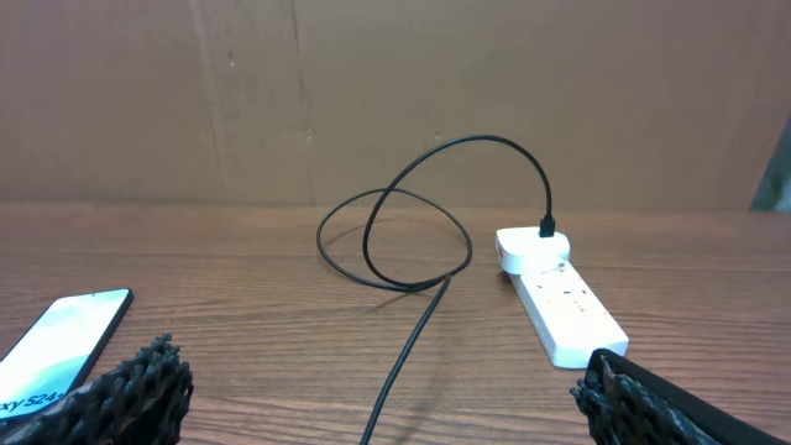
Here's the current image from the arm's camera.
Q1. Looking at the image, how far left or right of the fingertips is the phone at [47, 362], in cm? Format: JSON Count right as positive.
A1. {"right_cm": -29.3}

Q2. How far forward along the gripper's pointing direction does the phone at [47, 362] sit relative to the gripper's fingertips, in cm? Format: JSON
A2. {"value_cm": 18.2}

